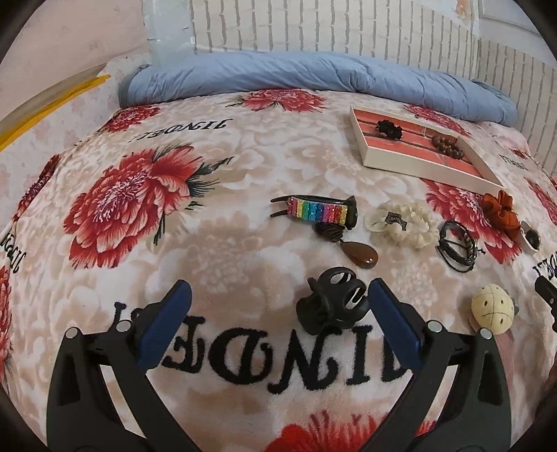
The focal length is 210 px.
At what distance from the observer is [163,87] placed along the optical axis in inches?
24.34

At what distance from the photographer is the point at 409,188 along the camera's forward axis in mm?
268

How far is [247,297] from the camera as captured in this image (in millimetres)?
168

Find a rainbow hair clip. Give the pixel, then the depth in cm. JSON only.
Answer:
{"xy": [319, 210], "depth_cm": 19.7}

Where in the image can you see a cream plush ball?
(492,309)

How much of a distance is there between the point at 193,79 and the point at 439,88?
1008 mm

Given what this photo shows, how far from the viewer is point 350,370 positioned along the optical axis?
121 mm

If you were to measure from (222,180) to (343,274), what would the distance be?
19.2 centimetres

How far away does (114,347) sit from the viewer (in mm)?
49

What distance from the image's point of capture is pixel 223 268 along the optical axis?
186mm

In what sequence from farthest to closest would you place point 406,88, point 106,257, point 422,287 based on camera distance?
point 406,88 → point 106,257 → point 422,287

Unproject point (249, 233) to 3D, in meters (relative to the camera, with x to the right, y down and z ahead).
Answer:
(-0.028, 0.012, 0.213)

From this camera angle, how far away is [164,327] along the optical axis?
0.074 m

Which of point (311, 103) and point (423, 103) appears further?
point (423, 103)

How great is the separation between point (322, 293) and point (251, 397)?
9.1 centimetres

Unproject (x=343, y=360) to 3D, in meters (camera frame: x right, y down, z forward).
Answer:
(0.047, 0.101, 0.127)

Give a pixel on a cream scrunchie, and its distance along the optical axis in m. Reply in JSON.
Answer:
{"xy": [401, 224], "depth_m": 0.205}

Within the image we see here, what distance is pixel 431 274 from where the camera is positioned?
174 millimetres

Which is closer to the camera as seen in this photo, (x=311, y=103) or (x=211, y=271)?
(x=211, y=271)

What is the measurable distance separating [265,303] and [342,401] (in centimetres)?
10.0

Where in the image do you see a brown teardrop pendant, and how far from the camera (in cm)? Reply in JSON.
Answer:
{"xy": [362, 255], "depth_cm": 18.7}
